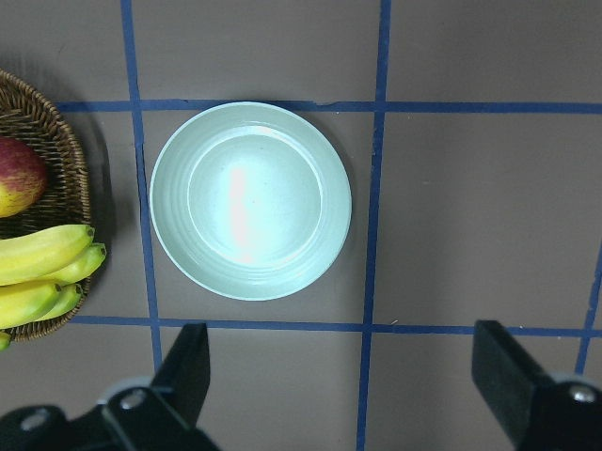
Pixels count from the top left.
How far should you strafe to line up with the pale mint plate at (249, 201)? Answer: 7.8 cm left
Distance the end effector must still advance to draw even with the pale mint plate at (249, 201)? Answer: ~29.1 cm
